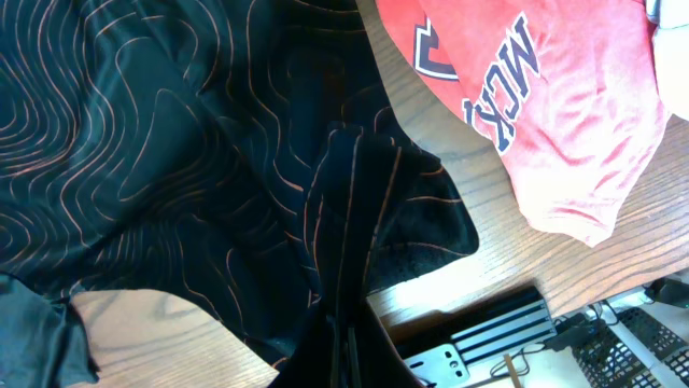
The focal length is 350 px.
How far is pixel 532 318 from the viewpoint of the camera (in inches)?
14.25

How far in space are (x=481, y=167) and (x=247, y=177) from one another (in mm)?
203

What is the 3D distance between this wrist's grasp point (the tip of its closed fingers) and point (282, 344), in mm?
256

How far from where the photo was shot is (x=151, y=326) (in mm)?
370

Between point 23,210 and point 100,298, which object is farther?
point 100,298

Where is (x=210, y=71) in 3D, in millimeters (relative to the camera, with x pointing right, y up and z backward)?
(-97, 90, -259)

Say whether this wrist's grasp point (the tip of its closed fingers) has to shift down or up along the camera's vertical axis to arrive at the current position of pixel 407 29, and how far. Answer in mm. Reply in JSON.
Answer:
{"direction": "up", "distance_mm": 150}

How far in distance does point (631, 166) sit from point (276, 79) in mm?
313

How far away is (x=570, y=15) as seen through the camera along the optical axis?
0.24 meters

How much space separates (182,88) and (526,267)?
361 millimetres

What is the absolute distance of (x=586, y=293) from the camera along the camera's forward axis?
0.38 metres

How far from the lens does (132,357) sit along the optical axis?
0.39m

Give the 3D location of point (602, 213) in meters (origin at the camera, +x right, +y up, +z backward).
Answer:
(0.241, -0.020, -0.319)

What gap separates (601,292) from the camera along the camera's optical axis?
14.74 inches

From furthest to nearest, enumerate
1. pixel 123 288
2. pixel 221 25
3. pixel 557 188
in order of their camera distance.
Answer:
pixel 123 288
pixel 557 188
pixel 221 25

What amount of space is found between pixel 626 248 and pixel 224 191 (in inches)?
15.59

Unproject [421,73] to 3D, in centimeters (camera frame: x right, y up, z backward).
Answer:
(6.0, 8.9, -26.2)

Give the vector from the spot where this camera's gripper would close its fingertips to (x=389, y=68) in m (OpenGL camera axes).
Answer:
(0.037, 0.129, -0.171)

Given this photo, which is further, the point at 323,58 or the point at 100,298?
the point at 100,298

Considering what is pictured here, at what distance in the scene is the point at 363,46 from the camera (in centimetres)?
25.6

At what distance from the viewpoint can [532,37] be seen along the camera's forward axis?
0.25 meters

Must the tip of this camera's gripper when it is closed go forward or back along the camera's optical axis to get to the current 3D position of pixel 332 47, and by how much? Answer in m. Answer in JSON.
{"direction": "forward", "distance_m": 0.158}

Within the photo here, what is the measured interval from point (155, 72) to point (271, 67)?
0.09m

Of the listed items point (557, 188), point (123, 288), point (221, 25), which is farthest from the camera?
point (123, 288)

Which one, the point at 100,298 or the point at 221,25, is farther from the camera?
the point at 100,298

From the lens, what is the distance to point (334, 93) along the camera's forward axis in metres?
0.26

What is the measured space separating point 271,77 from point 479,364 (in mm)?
358
